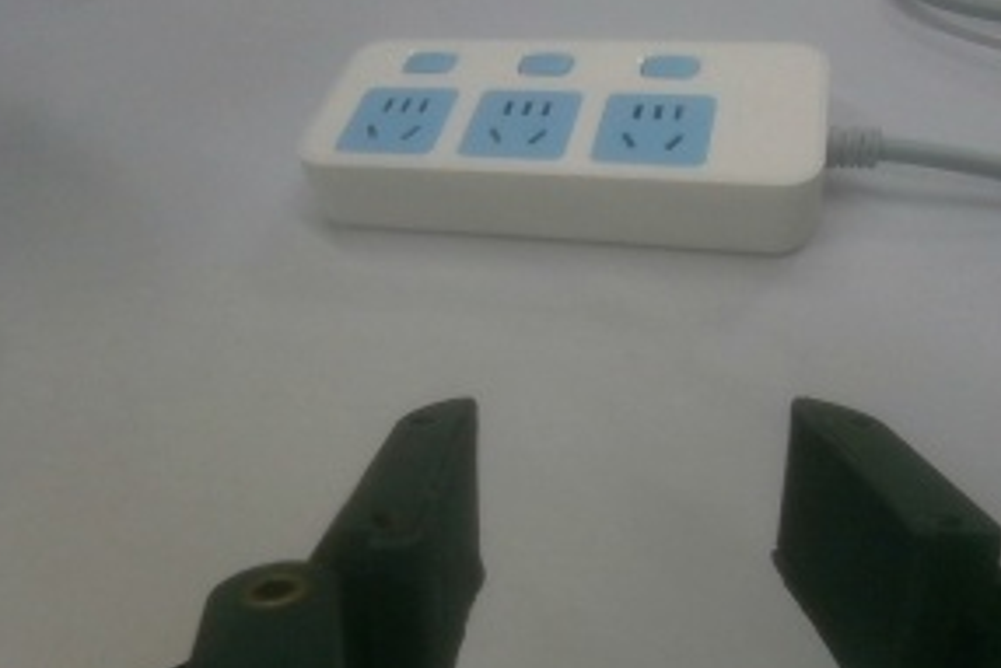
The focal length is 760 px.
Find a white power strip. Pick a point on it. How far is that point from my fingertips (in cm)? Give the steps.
Where the fingertips would meet: at (625, 449), depth ~ 11.2 cm
White power strip: at (624, 141), depth ~ 23.1 cm
Forward = object depth - fingertip depth = 23.1 - 11.2 = 11.9 cm
Right of the fingertips ~ 0.9 cm
Down from the fingertips ~ -8.7 cm
Distance = sqrt(forward**2 + right**2 + down**2) = sqrt(11.9**2 + 0.9**2 + (-8.7)**2) = 14.8 cm
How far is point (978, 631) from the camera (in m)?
0.072
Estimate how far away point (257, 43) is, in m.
0.343
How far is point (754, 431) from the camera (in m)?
0.205
